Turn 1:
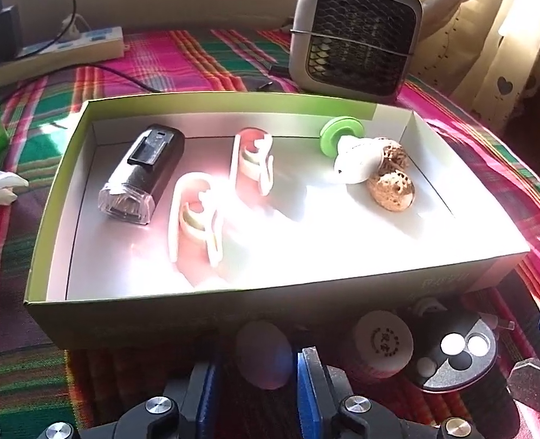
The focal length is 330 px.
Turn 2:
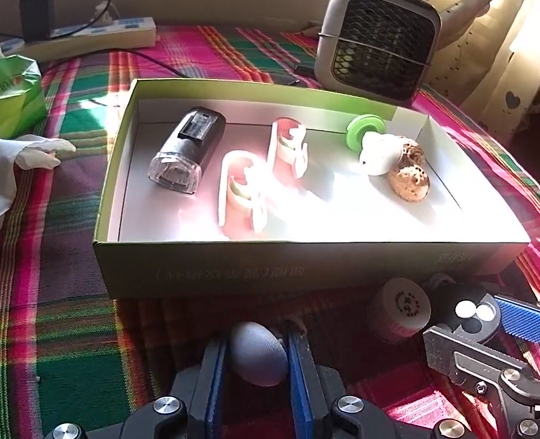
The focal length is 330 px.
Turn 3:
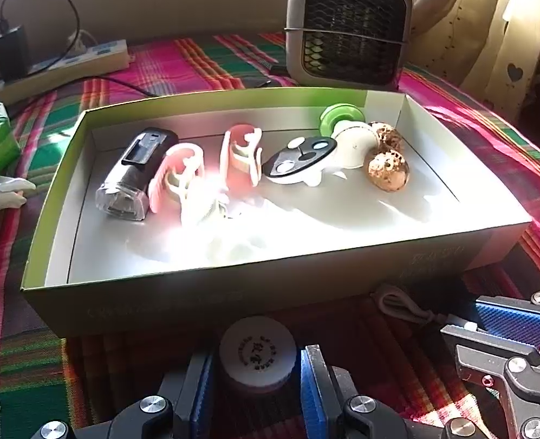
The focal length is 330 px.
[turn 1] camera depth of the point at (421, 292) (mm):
136
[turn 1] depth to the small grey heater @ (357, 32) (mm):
262
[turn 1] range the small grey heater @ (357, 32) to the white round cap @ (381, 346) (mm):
266
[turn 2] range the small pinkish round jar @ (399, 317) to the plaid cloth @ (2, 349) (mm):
171
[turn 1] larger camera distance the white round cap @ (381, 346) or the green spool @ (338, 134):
green spool
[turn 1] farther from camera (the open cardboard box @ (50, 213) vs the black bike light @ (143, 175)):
black bike light
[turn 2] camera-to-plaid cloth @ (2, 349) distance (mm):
98
